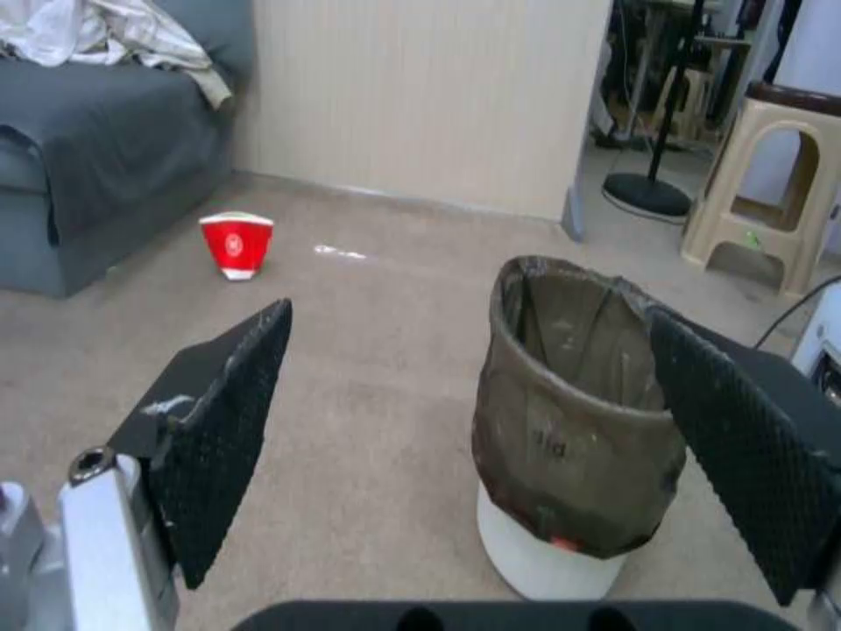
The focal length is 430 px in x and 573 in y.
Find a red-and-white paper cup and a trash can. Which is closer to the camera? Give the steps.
Red-and-white paper cup: at (237, 237), depth ≈ 94.2 cm
Trash can: at (579, 450), depth ≈ 40.4 cm
Compare the depths: 40.4 < 94.2
Closer to the camera: trash can
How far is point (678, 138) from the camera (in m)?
3.34
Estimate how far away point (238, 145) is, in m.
1.44
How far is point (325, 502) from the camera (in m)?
0.58
